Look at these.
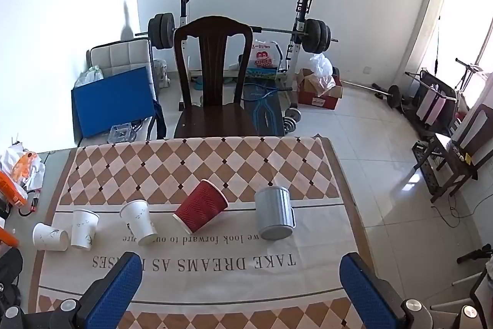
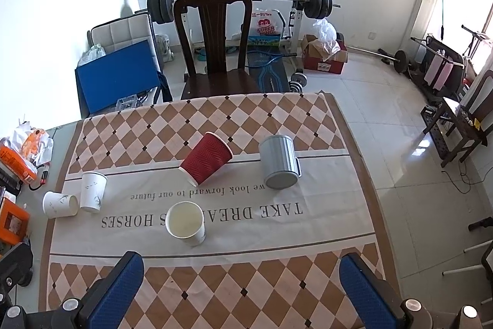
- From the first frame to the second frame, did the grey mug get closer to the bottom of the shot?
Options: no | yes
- no
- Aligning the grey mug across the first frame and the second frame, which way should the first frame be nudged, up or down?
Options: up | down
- up
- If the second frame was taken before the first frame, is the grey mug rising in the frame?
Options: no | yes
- no
